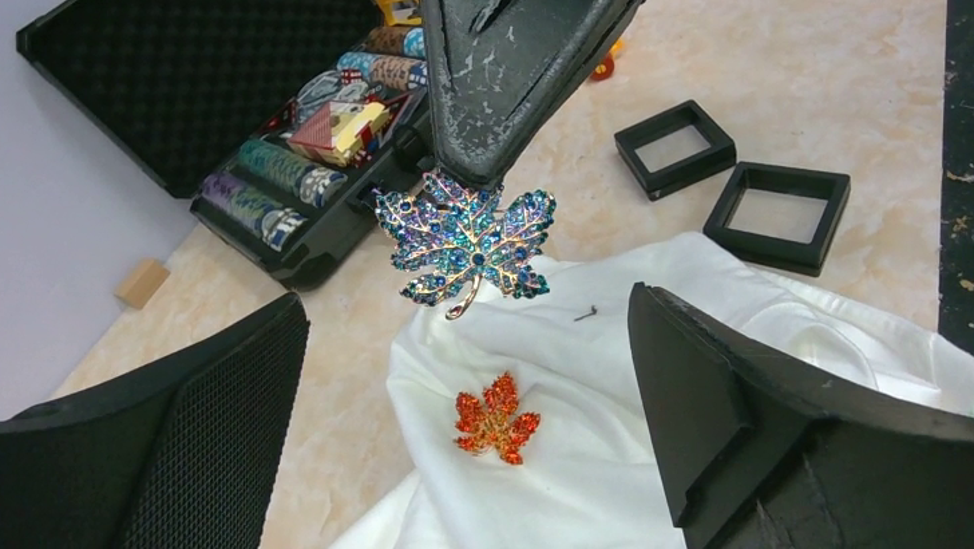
Discarding the one that sits higher in the picture, which of the blue-purple maple-leaf brooch seen at (478, 241) or the orange leaf brooch seen at (501, 434) is kept? -> The orange leaf brooch
A robot must reject the incorrect claim about distance to the camera. Which does it reject: the orange leaf brooch seen at (501, 434) is nearer or the blue-purple maple-leaf brooch seen at (478, 241) is nearer? -> The orange leaf brooch is nearer
If a sensor reports each object's distance from the lens in meters, which reading would be higher, the orange leaf brooch seen at (501, 434) or the blue-purple maple-leaf brooch seen at (478, 241)? -> The orange leaf brooch
Suppose the image is rotated 180 degrees. Which of the blue-purple maple-leaf brooch seen at (478, 241) or the orange leaf brooch seen at (501, 434) would end up nearer the top edge? -> The orange leaf brooch
